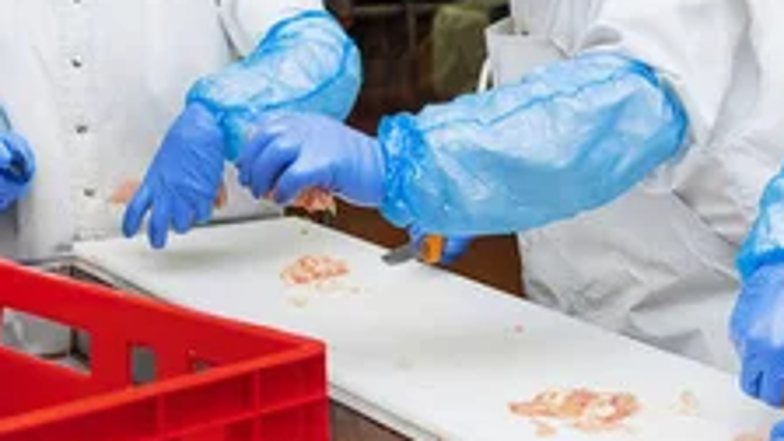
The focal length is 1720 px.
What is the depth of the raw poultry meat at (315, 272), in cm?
307.2
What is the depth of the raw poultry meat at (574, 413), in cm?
227.5
